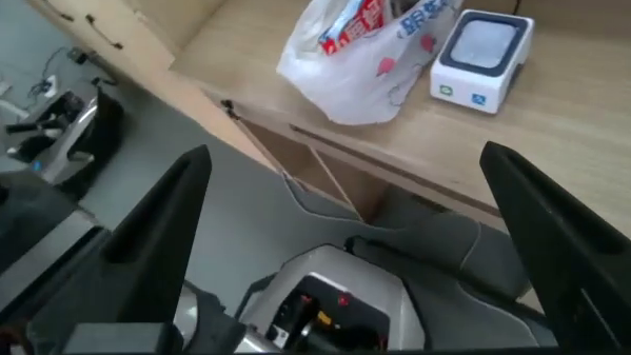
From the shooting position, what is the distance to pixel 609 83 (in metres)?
0.422

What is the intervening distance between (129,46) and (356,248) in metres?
0.971

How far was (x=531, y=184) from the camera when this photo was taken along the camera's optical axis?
0.098m

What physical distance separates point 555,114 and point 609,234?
0.436 meters

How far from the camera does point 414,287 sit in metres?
1.048

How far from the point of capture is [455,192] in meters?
0.467

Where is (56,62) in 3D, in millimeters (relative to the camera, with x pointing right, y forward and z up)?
(-1827, 2369, 811)

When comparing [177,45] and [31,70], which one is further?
[31,70]

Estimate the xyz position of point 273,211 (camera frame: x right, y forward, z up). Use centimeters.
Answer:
(-16.4, 134.2, -13.1)

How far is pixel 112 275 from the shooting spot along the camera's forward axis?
0.072 m

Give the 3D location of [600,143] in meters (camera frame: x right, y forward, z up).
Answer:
(0.339, 0.395, 0.040)

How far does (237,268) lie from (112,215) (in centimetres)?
80.0

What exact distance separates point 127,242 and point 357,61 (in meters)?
0.422

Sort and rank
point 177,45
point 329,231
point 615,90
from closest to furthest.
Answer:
point 615,90 → point 177,45 → point 329,231

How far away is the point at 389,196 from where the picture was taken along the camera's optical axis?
3.948 ft

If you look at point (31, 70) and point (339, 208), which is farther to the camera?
point (31, 70)

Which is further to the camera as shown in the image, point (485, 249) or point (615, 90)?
point (485, 249)

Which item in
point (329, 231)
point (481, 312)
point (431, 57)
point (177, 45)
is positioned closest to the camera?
point (431, 57)

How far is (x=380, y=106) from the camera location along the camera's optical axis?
49.0cm

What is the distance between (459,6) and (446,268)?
0.767m

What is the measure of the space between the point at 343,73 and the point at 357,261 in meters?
0.715

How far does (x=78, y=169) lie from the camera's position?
177.1 cm

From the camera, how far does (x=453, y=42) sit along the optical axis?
457 mm
